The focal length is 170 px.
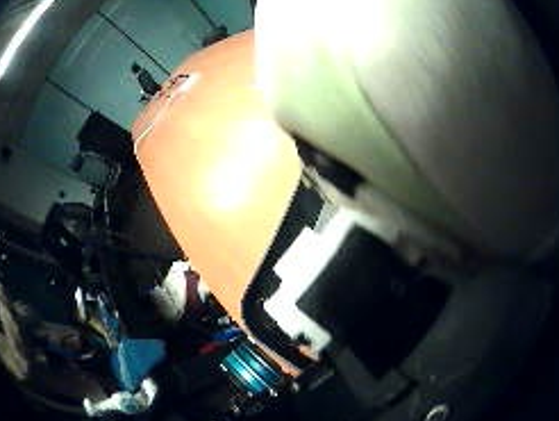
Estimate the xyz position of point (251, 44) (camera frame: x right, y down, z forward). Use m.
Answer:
(-0.152, -1.044, 0.766)

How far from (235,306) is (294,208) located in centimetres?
28.3

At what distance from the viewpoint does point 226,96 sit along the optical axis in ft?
2.087

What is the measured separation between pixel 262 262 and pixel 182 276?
994mm

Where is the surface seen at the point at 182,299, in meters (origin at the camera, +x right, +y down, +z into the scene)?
(-0.577, 0.569, 0.905)

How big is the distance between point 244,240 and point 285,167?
20.4 centimetres

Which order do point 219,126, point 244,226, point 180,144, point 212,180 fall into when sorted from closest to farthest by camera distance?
point 244,226 < point 212,180 < point 219,126 < point 180,144

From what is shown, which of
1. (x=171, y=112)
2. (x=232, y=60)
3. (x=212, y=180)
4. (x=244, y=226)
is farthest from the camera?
(x=171, y=112)

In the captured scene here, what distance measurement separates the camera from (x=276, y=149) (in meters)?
0.441

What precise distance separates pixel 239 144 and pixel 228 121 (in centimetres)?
15.2

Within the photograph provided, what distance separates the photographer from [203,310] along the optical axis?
0.954 m

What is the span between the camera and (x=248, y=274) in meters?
0.375

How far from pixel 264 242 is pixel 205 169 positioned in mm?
336

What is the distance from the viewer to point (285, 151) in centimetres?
42.7

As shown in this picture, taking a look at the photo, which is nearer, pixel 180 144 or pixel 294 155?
pixel 294 155

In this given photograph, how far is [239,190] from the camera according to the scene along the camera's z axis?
0.450m

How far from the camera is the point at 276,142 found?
0.447 metres

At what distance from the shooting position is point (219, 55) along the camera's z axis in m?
0.920

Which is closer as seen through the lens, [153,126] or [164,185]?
[164,185]

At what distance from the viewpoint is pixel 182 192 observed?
54.8 cm

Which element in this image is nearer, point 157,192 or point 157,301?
point 157,192

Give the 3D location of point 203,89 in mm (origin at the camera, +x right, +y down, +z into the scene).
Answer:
(-429, -690, 774)

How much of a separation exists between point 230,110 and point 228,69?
43.8 centimetres
